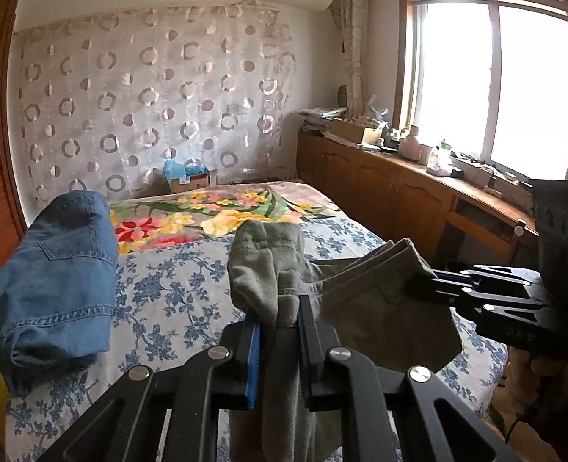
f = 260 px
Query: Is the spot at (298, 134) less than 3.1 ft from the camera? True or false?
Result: False
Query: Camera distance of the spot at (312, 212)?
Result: 4.3 ft
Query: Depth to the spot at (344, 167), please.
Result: 6.3 ft
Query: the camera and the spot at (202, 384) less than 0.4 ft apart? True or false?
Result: True
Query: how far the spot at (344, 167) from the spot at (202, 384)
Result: 6.5 ft
